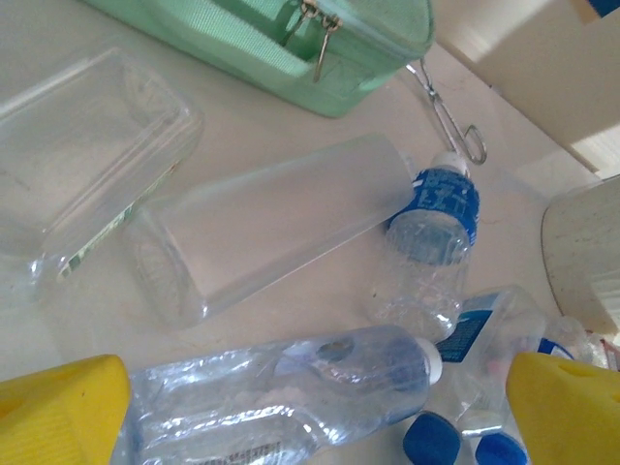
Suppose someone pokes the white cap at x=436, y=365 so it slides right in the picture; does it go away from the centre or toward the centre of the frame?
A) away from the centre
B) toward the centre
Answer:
A)
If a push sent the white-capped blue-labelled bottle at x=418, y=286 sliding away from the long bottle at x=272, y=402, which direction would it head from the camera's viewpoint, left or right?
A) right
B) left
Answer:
A)
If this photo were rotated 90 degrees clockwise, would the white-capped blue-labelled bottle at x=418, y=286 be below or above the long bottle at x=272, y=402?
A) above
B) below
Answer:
B)
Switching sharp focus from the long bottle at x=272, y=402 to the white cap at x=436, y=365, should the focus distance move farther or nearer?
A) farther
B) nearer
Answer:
A)
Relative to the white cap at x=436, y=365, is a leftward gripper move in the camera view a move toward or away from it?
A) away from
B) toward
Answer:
A)
